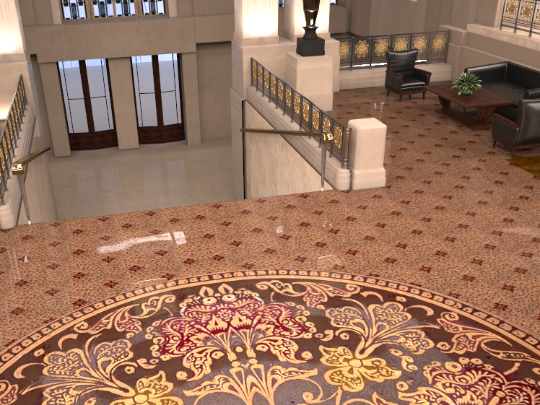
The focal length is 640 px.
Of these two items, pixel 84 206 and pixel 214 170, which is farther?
pixel 214 170

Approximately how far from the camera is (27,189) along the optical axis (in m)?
8.83

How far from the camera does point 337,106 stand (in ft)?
40.1

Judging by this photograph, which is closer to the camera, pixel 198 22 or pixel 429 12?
pixel 429 12

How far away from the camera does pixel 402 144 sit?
10106 millimetres

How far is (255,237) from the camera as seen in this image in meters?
7.13

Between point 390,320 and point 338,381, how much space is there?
102 cm

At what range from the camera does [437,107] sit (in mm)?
12084

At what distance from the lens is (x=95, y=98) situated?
19016mm

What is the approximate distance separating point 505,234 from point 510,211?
0.70 metres

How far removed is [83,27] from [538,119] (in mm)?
12789

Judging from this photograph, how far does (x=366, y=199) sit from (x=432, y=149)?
230cm

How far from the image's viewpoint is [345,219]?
7.55m

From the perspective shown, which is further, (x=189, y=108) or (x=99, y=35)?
(x=189, y=108)

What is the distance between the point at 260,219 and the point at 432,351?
2.97 m

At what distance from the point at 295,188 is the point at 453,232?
335 centimetres

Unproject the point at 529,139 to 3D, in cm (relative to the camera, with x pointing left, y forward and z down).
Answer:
(-364, 935, -86)

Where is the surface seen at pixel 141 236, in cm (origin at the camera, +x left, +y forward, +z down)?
(145, 715, 38)

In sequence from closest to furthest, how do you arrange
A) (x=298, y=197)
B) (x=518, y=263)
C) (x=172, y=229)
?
(x=518, y=263) < (x=172, y=229) < (x=298, y=197)

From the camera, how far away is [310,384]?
15.6ft

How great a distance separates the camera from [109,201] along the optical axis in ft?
52.1

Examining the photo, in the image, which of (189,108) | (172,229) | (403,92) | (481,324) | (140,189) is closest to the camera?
(481,324)

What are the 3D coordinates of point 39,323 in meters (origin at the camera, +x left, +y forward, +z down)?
(2.07, 5.52, 1.07)
